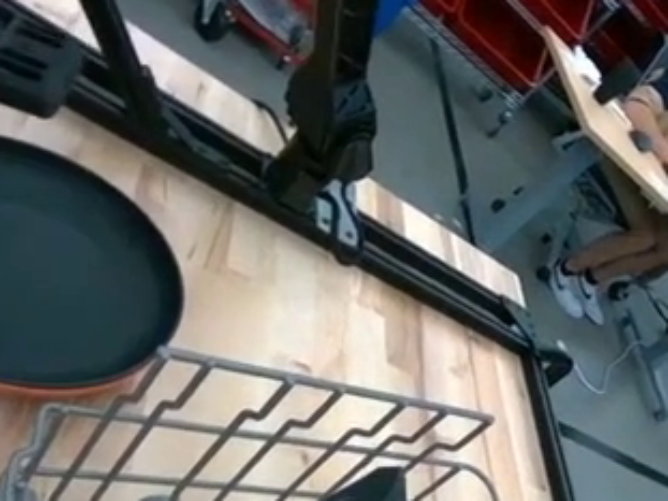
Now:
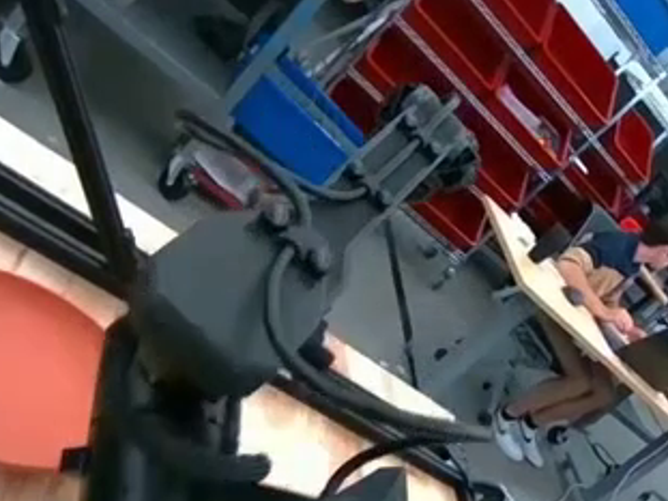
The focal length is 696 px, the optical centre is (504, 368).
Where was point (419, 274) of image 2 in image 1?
[474, 119]
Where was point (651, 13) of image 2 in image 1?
out of view
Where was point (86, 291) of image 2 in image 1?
[106, 145]
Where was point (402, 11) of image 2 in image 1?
out of view
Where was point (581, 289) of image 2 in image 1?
[649, 133]
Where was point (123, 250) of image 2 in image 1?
[143, 92]
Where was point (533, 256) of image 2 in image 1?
[599, 97]
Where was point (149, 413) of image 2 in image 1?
moved
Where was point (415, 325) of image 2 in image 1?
[471, 176]
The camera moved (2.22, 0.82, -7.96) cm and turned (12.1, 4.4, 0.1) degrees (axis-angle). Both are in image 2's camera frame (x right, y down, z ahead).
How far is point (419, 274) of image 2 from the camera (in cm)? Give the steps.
Match in image 1: (474, 119)
Lens distortion: small
Without the rotation = (474, 119) rotated by (-12.1, -4.4, -0.1) degrees = (423, 274)
Parallax in x = 423 - 419 = 4 px, too small to triangulate
Depth by eye ≈ 392.4 cm
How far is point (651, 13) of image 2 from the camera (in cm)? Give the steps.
Match in image 1: out of view, so can't triangulate
Depth by eye ≈ 343.8 cm
